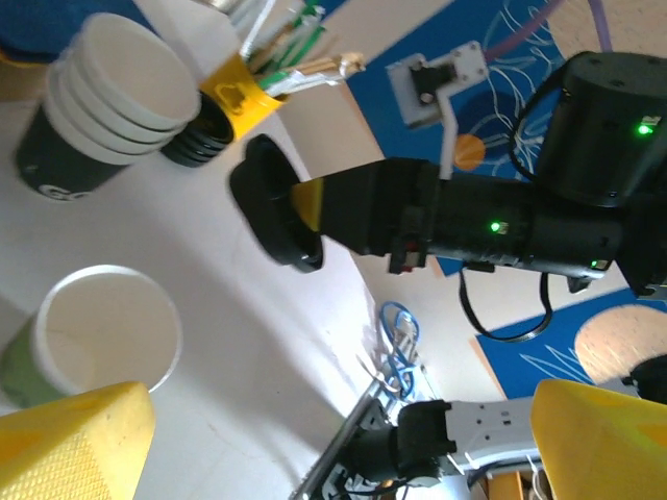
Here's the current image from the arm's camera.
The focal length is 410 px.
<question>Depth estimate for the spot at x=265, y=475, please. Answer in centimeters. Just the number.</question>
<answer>42.8</answer>
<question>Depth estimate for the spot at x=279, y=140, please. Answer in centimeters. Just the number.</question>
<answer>73.9</answer>
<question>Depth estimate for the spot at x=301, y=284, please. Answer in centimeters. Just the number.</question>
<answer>61.5</answer>
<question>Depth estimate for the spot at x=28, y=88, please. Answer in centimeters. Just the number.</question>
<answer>36.5</answer>
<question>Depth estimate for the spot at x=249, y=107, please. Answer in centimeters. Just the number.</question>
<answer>53.5</answer>
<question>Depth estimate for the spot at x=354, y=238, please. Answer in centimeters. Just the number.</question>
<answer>25.8</answer>
